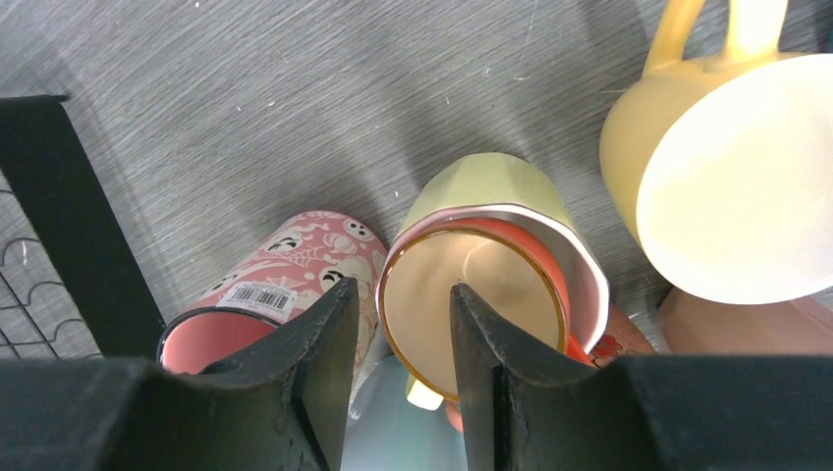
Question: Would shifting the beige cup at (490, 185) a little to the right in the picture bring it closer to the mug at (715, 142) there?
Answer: yes

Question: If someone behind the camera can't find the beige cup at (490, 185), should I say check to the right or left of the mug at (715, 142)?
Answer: left

